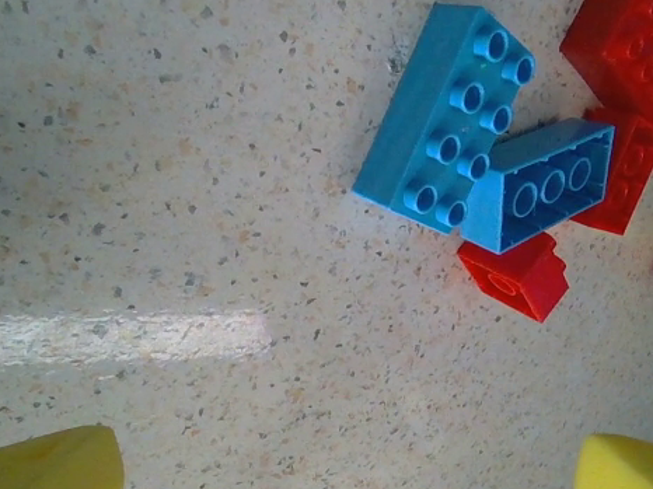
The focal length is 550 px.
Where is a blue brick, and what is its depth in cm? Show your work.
Location: (545, 177)
Edges: (514, 137), (558, 221)
Span in pixels = √((558 − 514)² + (221 − 137)²) = 95 px
True span ≈ 3.7 cm
Distance from the camera = focal length × true span / span in pixels = 550 × 3.7 / 95 = 21.4 cm
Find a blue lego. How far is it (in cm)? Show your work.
Location: (446, 116)
Edges: (405, 215), (493, 18)
Span in pixels = √((493 − 405)² + (215 − 18)²) = 216 px
True span ≈ 6.2 cm
Distance from the camera = focal length × true span / span in pixels = 550 × 6.2 / 216 = 15.8 cm
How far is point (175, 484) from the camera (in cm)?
18.0
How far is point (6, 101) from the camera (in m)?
0.11
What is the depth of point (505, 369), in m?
0.28
